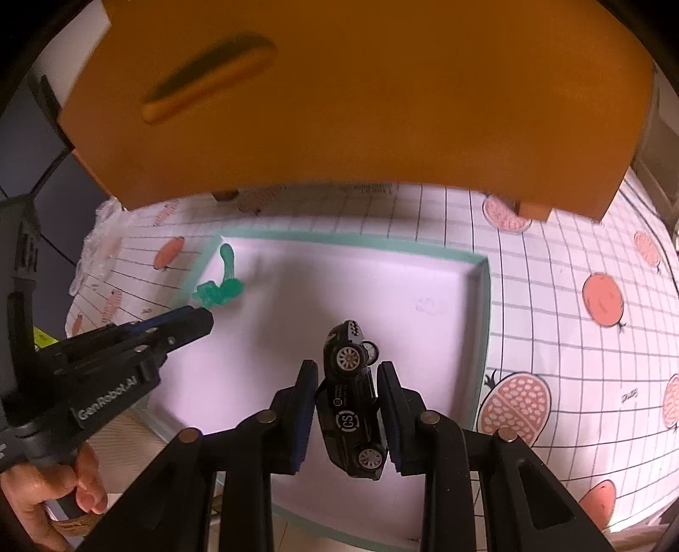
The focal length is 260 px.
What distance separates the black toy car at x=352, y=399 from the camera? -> 10.1 cm
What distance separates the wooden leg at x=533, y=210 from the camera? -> 22.1 cm
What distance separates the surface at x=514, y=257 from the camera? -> 21.8 cm
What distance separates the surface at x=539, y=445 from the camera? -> 13.7 cm
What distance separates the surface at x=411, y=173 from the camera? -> 10.7 cm
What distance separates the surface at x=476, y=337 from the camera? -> 18.5 cm
